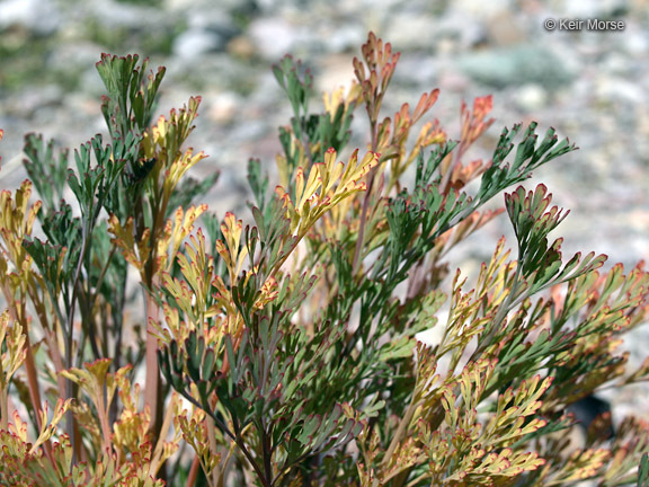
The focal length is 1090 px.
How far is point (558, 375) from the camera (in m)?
0.645
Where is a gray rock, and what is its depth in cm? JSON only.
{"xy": [516, 67], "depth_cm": 123.6}
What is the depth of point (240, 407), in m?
0.584
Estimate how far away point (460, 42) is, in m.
1.348
